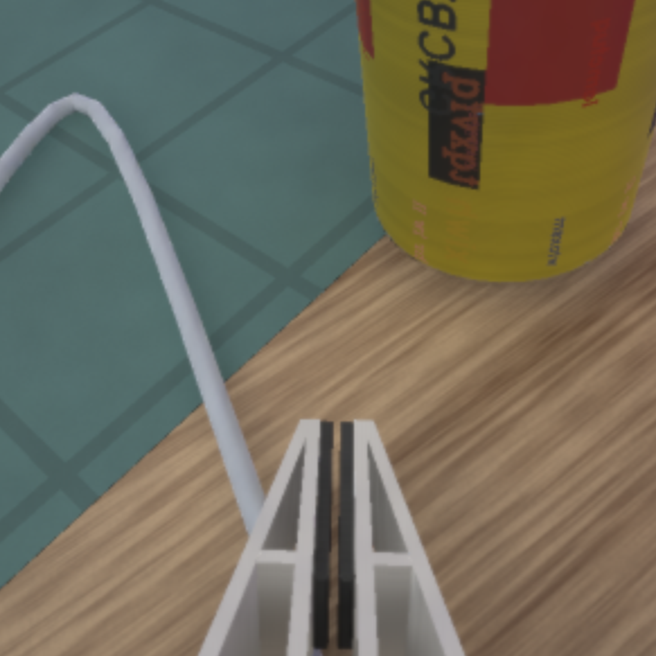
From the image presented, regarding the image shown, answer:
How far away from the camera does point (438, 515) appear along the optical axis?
12.0 centimetres

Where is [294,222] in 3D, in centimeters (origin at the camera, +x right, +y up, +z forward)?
(-0.7, 2.3, 16.4)

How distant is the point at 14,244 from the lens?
170mm

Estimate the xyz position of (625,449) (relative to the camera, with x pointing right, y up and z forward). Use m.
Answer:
(0.049, -0.020, 0.123)

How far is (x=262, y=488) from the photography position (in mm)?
126

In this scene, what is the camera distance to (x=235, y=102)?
194 millimetres

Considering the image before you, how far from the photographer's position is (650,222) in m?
0.153

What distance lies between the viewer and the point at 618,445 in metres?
0.124

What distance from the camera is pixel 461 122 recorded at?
11.5cm

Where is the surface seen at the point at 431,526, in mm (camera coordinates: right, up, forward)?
(16, -31, 119)

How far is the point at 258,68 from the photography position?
202 millimetres

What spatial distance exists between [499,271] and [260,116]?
82 mm

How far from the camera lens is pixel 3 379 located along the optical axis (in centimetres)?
14.6
